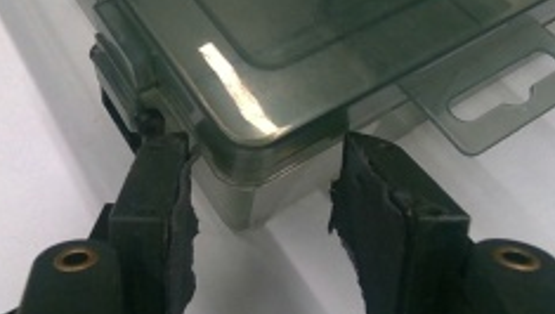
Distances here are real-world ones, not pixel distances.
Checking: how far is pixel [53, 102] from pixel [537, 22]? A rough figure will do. 13 cm
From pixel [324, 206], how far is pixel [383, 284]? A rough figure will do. 6 cm
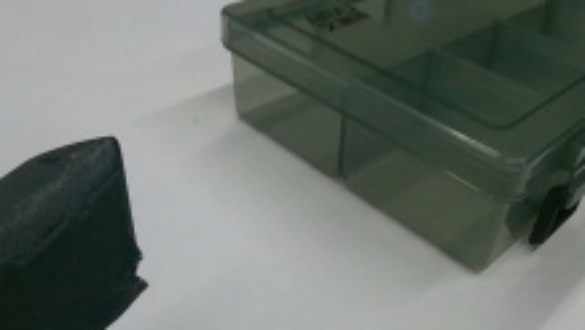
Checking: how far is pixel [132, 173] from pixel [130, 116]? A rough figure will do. 4 cm
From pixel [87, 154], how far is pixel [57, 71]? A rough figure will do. 22 cm
